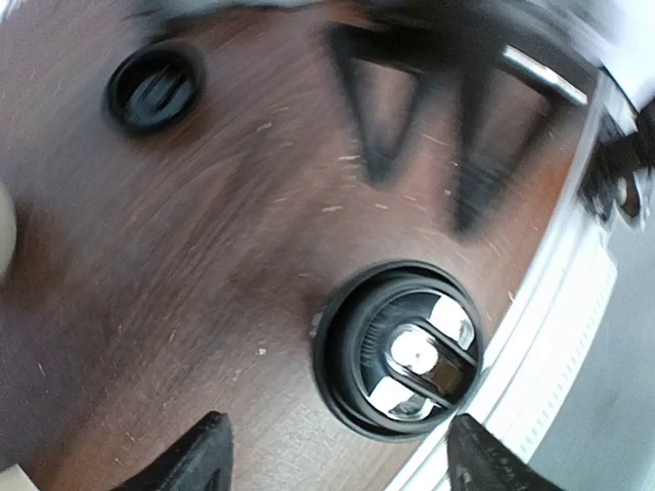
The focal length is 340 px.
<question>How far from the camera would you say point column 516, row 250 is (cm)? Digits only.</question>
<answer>30.7</answer>
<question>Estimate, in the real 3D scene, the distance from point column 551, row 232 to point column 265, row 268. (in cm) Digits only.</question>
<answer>29.4</answer>
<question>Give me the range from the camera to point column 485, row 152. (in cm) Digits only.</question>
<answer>9.0</answer>
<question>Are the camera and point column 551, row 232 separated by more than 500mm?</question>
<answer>no</answer>
